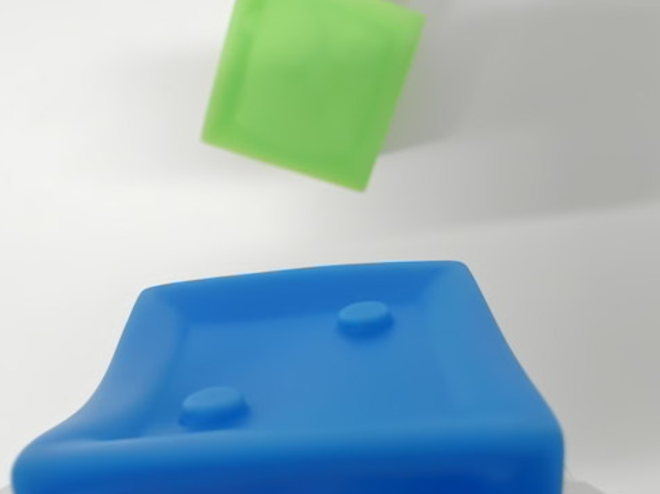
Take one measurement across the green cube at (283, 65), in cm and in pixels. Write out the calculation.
Real span ≈ 5.3 cm
Edge pixels: (223, 46), (396, 102)
Apparent span = √((396 − 223)² + (102 − 46)²) = 182 px
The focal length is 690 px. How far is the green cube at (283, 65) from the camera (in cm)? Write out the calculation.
Depth = focal length × real span / apparent span = 690 × 5.3 / 182 = 20.1 cm
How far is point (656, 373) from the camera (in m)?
0.288
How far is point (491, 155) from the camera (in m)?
0.262
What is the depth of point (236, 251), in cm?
27.4
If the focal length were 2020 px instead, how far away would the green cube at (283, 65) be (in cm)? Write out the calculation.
Depth = focal length × real span / apparent span = 2020 × 5.3 / 182 = 58.8 cm
